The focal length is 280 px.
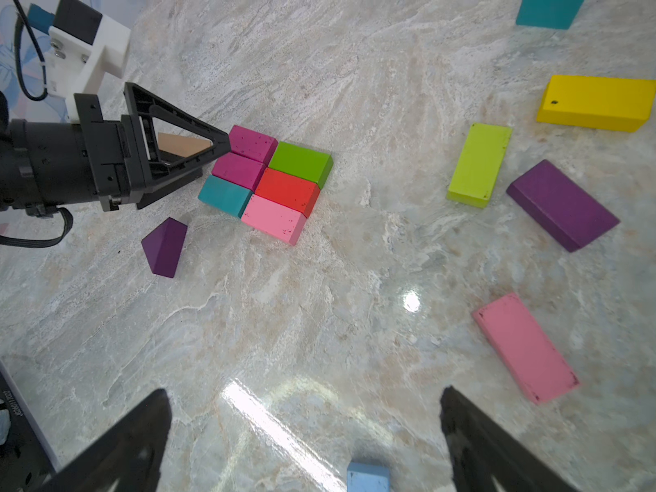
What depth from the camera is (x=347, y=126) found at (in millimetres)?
285

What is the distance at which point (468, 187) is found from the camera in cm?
22.4

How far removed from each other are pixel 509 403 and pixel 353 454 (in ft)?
0.377

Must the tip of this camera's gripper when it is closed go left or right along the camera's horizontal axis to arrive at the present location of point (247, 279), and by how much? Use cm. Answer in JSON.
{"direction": "left", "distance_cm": 7.5}

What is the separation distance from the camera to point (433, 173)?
0.819 ft

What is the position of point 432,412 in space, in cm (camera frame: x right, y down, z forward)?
(7.5, 11.2, 20.5)

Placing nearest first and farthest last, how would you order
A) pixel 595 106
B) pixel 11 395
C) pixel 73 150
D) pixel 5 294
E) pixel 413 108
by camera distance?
pixel 73 150, pixel 595 106, pixel 413 108, pixel 11 395, pixel 5 294

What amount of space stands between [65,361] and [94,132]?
11.03 inches

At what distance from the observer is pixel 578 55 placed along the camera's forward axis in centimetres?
24.4

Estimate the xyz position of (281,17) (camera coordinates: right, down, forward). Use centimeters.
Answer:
(-6.1, -27.5, 35.3)

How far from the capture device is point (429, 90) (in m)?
0.271

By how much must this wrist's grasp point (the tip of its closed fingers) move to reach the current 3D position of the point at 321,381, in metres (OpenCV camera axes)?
(-0.001, 0.054, 0.133)

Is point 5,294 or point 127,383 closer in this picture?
point 127,383

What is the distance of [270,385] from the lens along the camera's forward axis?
0.780 feet

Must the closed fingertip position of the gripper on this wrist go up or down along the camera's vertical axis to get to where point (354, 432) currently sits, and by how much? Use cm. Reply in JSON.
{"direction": "down", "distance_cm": 8.3}

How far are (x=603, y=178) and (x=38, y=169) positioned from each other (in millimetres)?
401

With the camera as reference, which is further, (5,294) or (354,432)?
(5,294)

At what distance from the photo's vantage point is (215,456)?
23.4 cm

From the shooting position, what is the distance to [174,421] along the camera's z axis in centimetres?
25.1

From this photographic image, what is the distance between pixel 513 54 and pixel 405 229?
6.99 inches

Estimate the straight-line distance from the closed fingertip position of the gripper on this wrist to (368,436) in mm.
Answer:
147

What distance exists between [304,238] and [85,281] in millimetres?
293

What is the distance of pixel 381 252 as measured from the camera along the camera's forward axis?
24.3 cm

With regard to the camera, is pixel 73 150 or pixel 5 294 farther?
pixel 5 294

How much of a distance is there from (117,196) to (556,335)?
0.320m

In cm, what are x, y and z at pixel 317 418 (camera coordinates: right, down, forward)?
(-1.0, 13.0, 22.2)

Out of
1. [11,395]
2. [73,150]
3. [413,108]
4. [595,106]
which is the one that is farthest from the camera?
[11,395]
